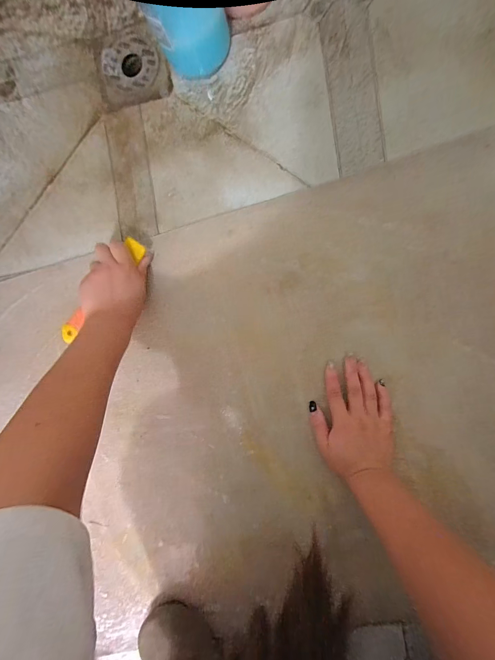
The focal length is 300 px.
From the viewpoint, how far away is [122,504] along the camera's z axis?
43.8 cm

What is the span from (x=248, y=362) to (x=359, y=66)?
0.391 metres

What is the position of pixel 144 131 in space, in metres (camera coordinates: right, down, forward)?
(-0.141, -0.273, 0.412)

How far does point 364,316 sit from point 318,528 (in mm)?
284

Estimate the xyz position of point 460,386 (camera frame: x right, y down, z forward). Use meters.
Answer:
(0.260, 0.069, 0.366)

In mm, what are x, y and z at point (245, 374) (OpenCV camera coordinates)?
(-3, 60, 404)

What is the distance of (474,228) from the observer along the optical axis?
0.354 metres

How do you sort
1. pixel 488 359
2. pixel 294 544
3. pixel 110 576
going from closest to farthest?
pixel 488 359 → pixel 294 544 → pixel 110 576

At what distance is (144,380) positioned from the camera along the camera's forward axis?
424 millimetres

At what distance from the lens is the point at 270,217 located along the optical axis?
389 mm

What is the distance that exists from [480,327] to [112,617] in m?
0.651

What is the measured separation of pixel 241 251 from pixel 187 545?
420mm

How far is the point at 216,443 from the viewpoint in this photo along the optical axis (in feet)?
1.352

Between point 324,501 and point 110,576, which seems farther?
point 110,576

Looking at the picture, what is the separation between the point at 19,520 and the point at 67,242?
37.5 centimetres

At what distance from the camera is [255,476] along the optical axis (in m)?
0.412

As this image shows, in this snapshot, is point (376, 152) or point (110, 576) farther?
point (110, 576)

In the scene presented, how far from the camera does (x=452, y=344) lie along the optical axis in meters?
0.363

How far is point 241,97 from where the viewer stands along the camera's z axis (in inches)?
15.33

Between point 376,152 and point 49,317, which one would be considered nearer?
point 376,152

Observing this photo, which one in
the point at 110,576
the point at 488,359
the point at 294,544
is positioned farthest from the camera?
the point at 110,576

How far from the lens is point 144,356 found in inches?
16.53

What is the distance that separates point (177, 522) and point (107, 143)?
1.790ft
